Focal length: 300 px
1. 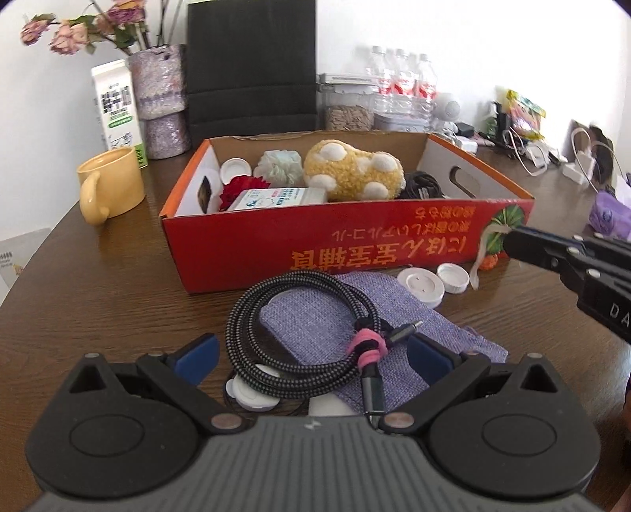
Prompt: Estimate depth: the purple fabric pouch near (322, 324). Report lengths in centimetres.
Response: 17.8 centimeters.

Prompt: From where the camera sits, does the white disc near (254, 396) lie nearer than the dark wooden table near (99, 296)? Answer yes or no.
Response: Yes.

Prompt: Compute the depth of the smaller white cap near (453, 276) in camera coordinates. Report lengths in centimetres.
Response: 22.8 centimeters.

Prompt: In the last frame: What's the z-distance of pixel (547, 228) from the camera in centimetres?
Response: 32.8 centimeters.

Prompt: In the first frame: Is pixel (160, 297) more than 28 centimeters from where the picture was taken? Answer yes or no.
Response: No.

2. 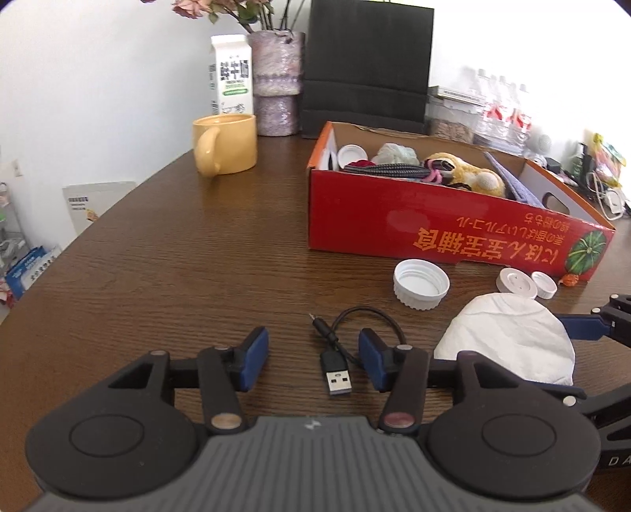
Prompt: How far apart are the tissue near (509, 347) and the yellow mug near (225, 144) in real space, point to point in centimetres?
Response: 38.9 centimeters.

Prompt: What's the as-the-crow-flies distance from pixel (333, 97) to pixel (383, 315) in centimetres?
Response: 50.7 centimeters.

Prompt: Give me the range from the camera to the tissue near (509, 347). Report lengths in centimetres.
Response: 14.7 centimeters.

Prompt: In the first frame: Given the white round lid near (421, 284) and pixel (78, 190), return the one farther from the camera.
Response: Pixel (78, 190).

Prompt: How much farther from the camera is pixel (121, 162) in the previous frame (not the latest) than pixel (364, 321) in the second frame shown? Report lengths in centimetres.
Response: 12.4 centimeters.

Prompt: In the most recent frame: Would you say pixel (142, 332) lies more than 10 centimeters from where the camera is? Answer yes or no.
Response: Yes.

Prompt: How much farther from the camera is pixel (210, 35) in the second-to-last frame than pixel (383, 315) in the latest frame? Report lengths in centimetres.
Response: 21.6 centimeters.

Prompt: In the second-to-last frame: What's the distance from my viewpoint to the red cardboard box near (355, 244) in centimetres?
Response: 21.6 centimeters.

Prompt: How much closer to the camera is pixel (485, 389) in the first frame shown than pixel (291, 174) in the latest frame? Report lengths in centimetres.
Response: 32.0 centimeters.

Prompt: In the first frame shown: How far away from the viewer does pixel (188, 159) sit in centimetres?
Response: 51.1 centimeters.

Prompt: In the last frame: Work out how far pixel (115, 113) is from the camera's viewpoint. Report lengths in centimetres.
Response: 66.3 centimeters.

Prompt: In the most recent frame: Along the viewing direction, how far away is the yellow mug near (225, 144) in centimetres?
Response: 36.5 centimeters.

